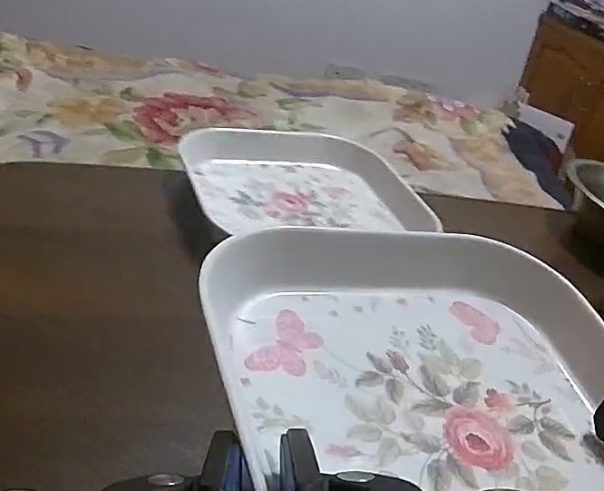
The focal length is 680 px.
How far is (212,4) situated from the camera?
2.007 meters

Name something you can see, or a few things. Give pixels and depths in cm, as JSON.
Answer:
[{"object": "floral bedspread", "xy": [115, 116], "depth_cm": 111.8}, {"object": "dark wooden bench", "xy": [43, 316], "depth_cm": 28.8}]

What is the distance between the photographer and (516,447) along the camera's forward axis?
0.188 m

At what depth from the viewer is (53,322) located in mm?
286

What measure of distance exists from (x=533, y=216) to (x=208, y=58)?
175.5 cm

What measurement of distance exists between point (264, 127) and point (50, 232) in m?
0.914

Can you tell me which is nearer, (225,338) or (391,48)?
(225,338)

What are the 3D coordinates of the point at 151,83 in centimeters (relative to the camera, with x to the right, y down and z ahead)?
(-29.1, -32.1, 128.5)

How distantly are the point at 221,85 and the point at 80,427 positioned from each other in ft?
3.892

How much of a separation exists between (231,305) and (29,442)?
0.321 feet

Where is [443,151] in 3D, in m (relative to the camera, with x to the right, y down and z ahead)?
(0.286, -0.191, 1.339)

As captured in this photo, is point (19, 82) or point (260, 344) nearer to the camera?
point (260, 344)

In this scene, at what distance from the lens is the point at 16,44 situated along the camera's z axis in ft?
4.084

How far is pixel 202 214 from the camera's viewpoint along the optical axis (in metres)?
0.388

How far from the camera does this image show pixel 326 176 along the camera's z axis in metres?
0.464

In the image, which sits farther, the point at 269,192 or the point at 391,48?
the point at 391,48

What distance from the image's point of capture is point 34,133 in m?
0.984

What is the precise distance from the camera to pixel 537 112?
2.158 meters
